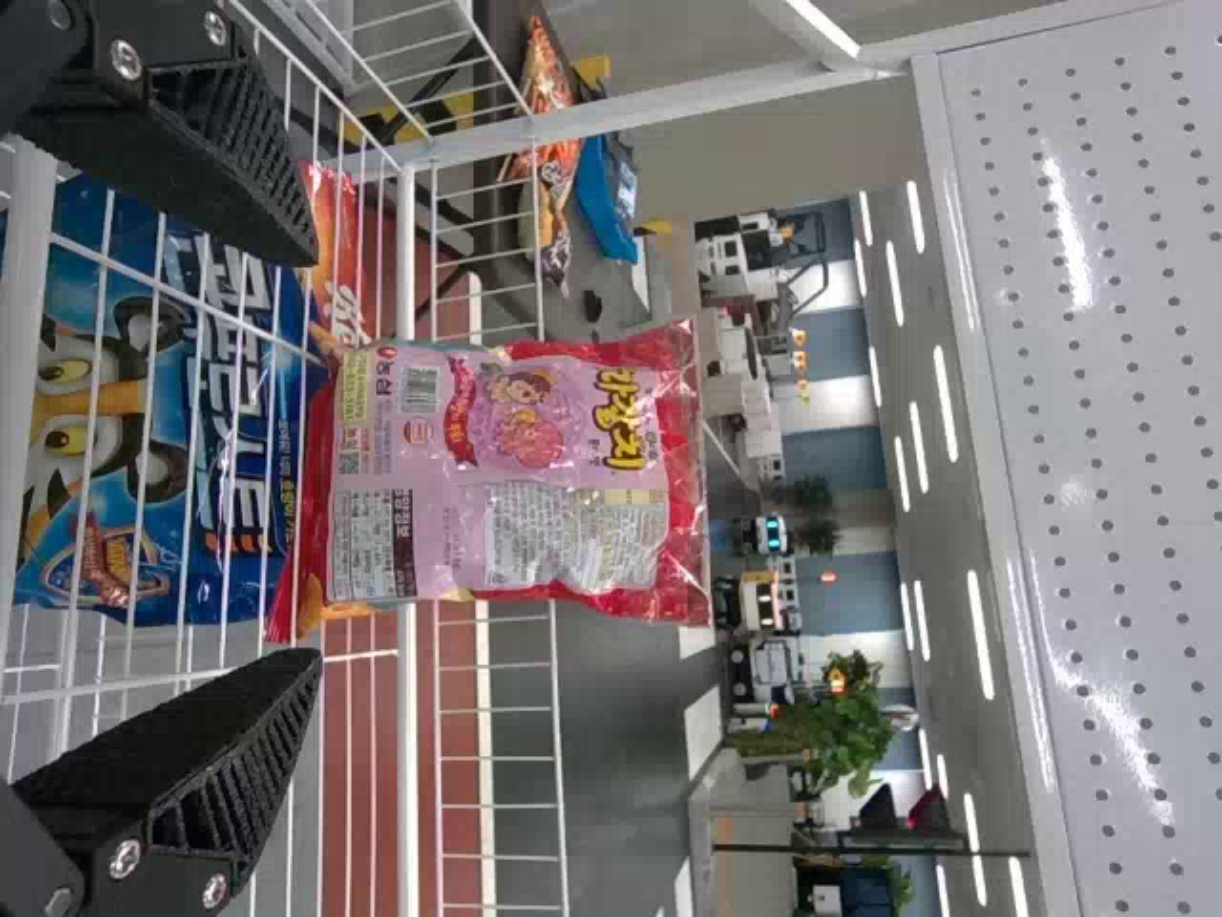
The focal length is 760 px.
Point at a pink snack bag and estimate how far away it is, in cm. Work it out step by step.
Pixel: (518, 476)
Endpoints: (327, 474), (701, 474)
Size in pixels = 701 - 327 = 374 px
True size: about 19.7 cm
Depth = focal length * true size / size in pixels = 760 * 19.7 / 374 = 40.0 cm
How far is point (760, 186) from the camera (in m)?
2.40
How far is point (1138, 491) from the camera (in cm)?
37.8
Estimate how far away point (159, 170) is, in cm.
11.5
